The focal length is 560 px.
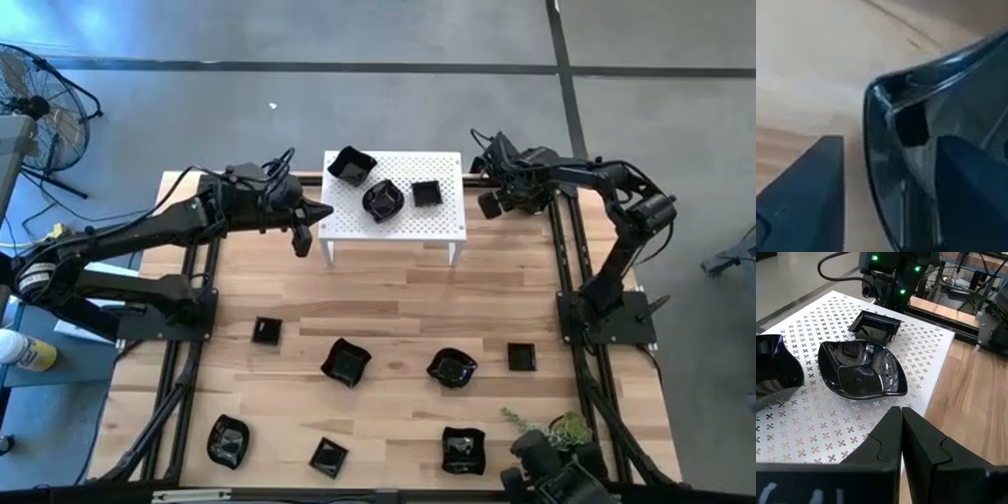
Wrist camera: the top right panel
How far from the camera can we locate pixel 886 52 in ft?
0.450

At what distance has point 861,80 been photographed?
0.448 ft

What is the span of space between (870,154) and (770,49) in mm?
34

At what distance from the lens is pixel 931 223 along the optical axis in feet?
0.383

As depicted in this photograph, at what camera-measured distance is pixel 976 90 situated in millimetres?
133

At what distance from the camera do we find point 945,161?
10.1cm

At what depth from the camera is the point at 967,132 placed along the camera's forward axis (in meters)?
0.134

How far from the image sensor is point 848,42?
0.133 meters

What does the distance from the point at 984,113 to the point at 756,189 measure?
0.187ft

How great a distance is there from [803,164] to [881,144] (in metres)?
0.030

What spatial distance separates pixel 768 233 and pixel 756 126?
0.065 metres

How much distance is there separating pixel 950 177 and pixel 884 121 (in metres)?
0.026

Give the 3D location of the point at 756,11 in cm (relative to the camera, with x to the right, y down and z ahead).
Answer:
(-2.8, -2.6, 12.3)

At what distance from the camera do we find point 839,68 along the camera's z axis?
0.438 ft

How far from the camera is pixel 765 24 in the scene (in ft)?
0.408

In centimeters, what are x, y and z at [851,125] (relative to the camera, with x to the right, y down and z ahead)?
(-0.8, 0.0, 13.8)

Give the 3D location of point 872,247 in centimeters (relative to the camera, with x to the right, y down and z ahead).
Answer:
(-0.3, 3.1, 14.9)
